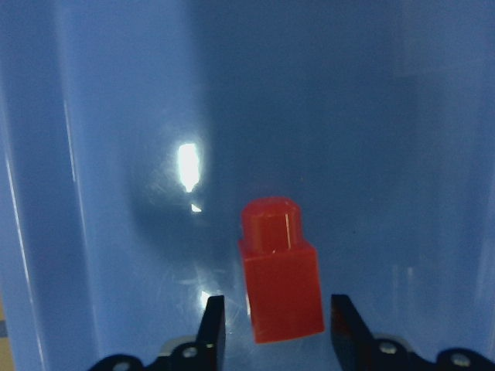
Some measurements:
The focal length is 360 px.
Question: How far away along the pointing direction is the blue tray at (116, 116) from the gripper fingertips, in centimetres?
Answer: 2.1 cm

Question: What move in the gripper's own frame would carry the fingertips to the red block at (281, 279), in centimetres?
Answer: right by 0.2 cm; up by 1.7 cm; back by 0.1 cm

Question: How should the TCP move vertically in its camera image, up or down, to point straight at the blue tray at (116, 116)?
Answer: up

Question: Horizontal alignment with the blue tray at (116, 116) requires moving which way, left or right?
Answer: left

